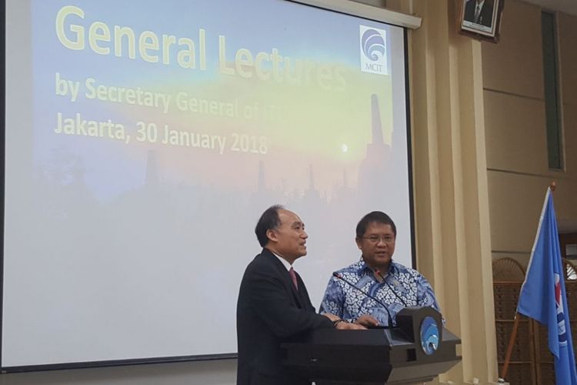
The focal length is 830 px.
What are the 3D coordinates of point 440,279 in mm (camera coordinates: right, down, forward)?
(1087, 619, 5945)

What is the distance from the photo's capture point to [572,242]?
8.02 m

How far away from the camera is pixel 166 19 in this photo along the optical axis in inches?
185

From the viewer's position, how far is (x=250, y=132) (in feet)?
16.4

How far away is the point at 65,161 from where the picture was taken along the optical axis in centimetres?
423

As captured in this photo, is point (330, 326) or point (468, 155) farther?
point (468, 155)

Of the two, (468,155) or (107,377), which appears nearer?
(107,377)

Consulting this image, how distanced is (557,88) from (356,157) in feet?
8.33

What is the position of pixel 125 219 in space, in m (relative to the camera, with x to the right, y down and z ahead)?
(-0.87, 0.15, 4.41)

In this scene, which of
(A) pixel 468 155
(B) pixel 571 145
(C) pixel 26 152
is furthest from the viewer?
(B) pixel 571 145

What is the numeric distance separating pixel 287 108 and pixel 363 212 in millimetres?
890

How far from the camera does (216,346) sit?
469cm

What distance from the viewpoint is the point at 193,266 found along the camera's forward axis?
4648 mm

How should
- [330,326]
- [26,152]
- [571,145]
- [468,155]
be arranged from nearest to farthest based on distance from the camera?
[330,326], [26,152], [468,155], [571,145]

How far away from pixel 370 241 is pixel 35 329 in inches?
72.5

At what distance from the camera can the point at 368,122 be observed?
565 cm

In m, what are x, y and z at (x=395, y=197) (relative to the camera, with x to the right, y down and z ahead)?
(0.74, 0.03, 5.75)

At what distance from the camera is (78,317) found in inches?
165

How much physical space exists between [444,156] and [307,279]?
60.7 inches

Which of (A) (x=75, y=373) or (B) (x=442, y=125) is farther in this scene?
(B) (x=442, y=125)

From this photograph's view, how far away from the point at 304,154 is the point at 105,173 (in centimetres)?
140

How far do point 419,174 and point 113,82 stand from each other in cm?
250

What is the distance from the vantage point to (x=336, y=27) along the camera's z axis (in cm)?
557
